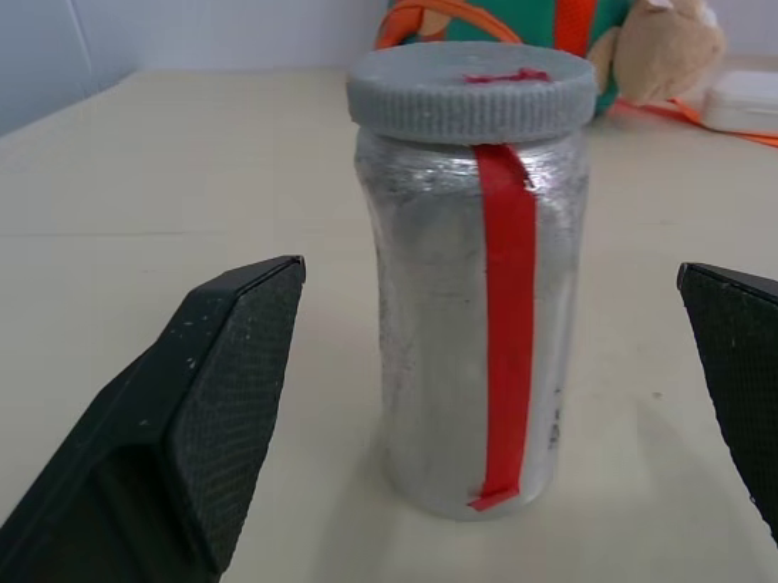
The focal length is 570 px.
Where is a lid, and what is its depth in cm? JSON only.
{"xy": [444, 93], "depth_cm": 9.0}
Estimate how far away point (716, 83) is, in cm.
39.8
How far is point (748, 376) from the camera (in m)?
0.079
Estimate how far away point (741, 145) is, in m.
0.384
